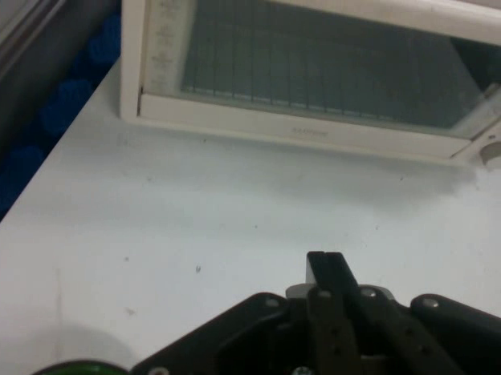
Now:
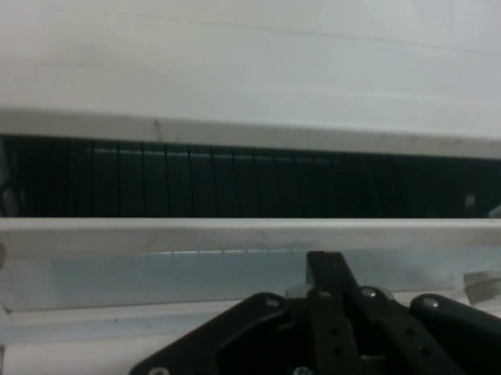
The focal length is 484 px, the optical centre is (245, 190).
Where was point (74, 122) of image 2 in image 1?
out of view
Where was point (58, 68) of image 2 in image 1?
out of view
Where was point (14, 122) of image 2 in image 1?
out of view
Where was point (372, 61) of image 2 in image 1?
out of view
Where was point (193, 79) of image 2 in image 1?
out of view
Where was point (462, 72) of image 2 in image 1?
out of view
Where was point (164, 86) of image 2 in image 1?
out of view
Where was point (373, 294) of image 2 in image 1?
on the gripper
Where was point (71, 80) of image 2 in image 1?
out of view
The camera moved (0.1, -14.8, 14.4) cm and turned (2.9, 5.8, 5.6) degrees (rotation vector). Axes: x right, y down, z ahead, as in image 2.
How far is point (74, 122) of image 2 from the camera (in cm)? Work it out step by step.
In image 1: out of view, so can't triangulate
Estimated depth ≈ 18.0 cm
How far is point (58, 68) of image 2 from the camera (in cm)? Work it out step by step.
In image 1: out of view, so can't triangulate
Estimated depth ≈ 18.3 cm
